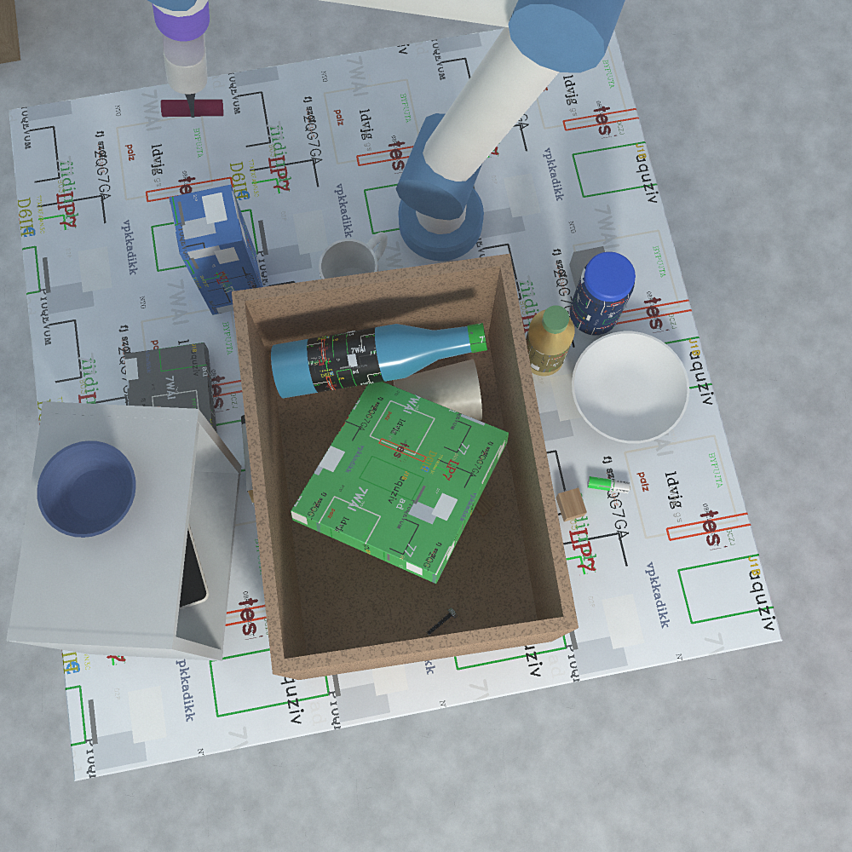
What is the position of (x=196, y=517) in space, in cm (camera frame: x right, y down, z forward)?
(-27.6, 11.0, 125.3)

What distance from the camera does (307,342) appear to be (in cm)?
113.3

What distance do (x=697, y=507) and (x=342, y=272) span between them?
535 millimetres

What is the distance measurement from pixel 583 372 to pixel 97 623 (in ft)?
2.118

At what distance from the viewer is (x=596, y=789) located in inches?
72.63

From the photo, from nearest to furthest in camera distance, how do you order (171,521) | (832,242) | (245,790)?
(171,521) → (245,790) → (832,242)

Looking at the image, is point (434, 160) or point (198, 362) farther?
point (198, 362)

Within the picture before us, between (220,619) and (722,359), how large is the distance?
1.228 meters

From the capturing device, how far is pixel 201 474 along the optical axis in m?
1.267

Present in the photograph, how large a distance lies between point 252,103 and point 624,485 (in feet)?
2.342

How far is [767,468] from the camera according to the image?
199.8cm

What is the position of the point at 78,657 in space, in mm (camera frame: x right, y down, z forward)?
(-407, 271, 1222)

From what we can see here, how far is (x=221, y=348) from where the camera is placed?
132.2cm

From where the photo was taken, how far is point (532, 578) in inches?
47.98

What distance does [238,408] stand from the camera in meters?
1.301

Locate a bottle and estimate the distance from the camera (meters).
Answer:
[549,340], 1.211 meters

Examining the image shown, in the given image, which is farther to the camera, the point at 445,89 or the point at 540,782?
the point at 540,782

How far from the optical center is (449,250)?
4.341 feet

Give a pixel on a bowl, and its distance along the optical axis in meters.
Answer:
(630,387), 1.306 meters
